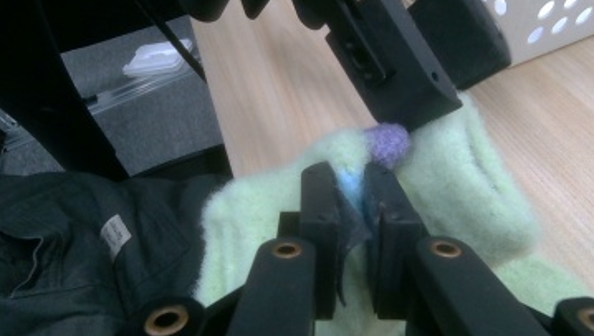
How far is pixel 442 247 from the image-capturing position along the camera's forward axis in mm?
69

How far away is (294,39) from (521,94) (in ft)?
0.51

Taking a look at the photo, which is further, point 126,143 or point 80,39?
point 80,39

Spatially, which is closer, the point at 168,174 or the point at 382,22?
the point at 382,22

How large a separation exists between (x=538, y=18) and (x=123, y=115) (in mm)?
1263

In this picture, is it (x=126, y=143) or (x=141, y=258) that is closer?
(x=141, y=258)

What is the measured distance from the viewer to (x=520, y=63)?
0.21 m

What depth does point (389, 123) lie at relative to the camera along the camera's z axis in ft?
0.31

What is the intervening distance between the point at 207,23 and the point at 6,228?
21.0 centimetres

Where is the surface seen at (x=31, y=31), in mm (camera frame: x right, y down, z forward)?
(-246, -126, 341)

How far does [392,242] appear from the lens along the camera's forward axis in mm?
72

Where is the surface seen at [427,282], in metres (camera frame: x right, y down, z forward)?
(0.023, 0.020, 0.061)

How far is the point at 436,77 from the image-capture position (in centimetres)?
9.6

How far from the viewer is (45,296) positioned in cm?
21.8

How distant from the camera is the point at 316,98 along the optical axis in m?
0.23

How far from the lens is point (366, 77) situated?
10.2cm

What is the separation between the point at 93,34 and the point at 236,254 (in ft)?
4.86

